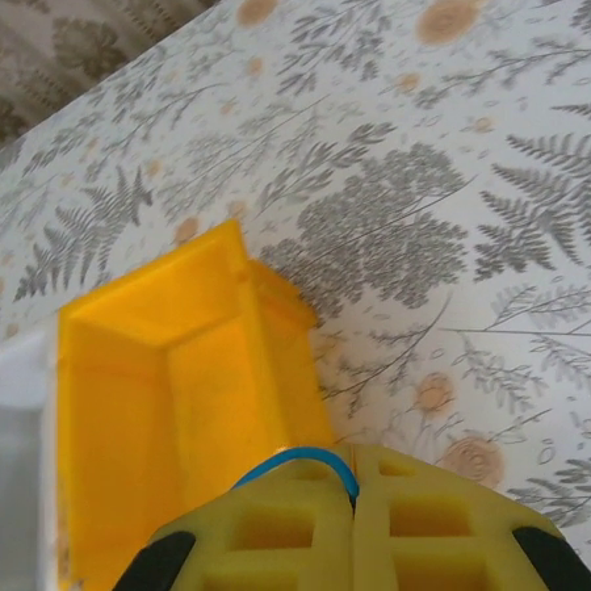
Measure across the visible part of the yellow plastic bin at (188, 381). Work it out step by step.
Actual size ≈ 14.4 cm
Edges: (57, 468), (303, 305)
Size in pixels = √((303 − 57)² + (468 − 305)²) = 295 px
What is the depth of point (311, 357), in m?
0.295
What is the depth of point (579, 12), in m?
0.307
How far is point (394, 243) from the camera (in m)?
0.303
